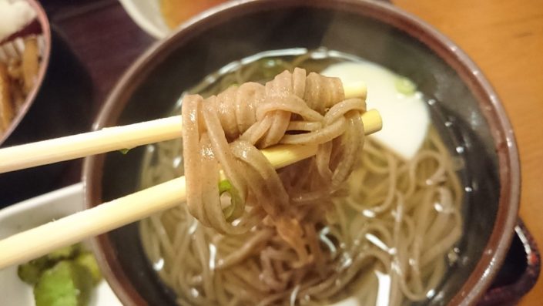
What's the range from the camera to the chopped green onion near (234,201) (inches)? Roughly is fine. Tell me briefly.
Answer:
About 8 in.
